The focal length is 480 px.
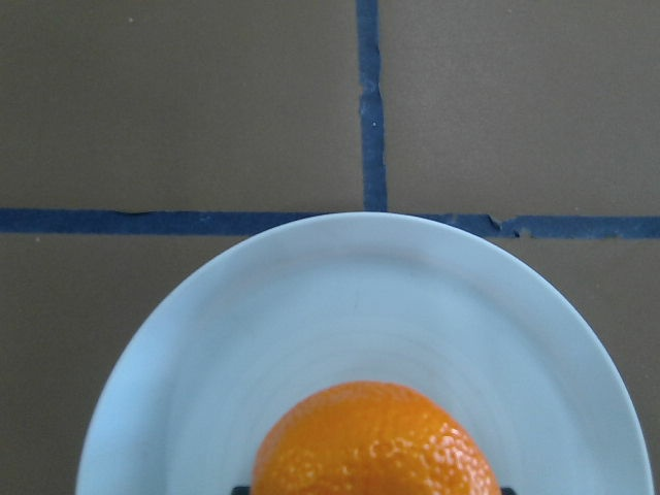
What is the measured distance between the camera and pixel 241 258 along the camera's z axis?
17.6 cm

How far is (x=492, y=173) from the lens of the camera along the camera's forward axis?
0.20 metres

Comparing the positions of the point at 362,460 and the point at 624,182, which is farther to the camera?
the point at 624,182

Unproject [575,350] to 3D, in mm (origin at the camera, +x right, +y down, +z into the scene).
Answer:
(92, 39, 179)

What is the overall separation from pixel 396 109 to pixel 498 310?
9.5 centimetres

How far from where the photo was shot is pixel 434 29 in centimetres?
21.7

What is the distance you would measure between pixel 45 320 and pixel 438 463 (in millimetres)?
155

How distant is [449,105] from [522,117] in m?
0.03

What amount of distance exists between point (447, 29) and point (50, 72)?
6.95 inches

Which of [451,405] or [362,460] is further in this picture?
[451,405]

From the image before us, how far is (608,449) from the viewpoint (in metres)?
0.17

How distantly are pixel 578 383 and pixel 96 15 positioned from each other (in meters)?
0.25

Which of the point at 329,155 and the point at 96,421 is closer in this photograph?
the point at 96,421

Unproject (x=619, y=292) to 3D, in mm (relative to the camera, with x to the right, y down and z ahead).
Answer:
(118, 19, 195)

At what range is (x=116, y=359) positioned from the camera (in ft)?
0.61

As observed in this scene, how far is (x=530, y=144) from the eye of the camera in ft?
0.68

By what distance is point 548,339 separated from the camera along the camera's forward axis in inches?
7.13

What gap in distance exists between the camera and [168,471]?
0.565ft

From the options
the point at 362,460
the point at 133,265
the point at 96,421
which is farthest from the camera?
the point at 133,265

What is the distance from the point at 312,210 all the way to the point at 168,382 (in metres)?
0.09

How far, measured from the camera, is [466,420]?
18.2 cm

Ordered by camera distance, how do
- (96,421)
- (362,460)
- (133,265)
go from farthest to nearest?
(133,265) → (96,421) → (362,460)

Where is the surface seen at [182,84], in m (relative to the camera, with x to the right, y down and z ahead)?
(-0.065, -0.071, 0.208)
